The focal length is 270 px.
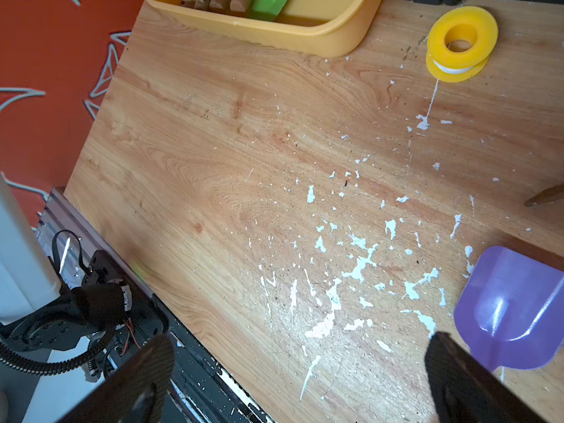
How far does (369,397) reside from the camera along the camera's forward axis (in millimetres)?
269

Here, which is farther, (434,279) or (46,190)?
(46,190)

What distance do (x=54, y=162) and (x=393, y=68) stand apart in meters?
0.658

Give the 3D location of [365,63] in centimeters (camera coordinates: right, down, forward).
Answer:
(9.9, -16.3, 30.1)

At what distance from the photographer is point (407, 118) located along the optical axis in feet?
0.897

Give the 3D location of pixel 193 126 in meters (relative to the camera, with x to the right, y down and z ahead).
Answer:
(-0.136, -0.125, 0.421)

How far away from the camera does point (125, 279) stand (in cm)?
45.1

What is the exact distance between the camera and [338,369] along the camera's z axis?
285 mm

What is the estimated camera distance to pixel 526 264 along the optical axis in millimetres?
205

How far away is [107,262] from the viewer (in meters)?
0.471

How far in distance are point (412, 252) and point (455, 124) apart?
0.127 m

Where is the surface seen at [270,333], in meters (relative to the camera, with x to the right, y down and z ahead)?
(-0.013, 0.134, 0.326)

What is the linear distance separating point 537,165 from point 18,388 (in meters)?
0.871

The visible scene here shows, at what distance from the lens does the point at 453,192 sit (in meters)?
0.248

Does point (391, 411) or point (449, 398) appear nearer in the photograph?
point (449, 398)

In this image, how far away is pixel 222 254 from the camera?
0.370 metres

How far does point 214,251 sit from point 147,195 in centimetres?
16.7

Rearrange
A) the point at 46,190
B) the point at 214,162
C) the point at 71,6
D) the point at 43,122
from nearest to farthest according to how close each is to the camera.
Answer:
the point at 214,162
the point at 71,6
the point at 43,122
the point at 46,190

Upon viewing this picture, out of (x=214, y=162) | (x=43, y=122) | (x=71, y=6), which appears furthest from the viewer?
(x=43, y=122)

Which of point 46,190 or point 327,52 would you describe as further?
point 46,190

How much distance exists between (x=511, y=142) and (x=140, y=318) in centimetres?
50.5

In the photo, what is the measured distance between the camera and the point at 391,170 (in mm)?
277

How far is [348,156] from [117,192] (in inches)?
16.19
